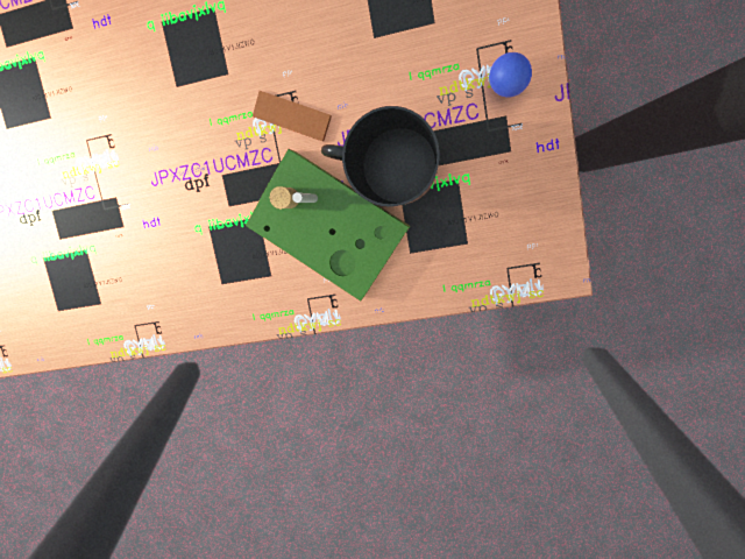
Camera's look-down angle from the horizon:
77 degrees
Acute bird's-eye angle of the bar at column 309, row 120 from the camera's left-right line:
19 degrees
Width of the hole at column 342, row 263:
1 inch
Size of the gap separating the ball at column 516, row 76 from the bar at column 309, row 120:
6 inches
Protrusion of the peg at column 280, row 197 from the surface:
1 inch
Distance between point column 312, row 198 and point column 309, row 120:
4 inches
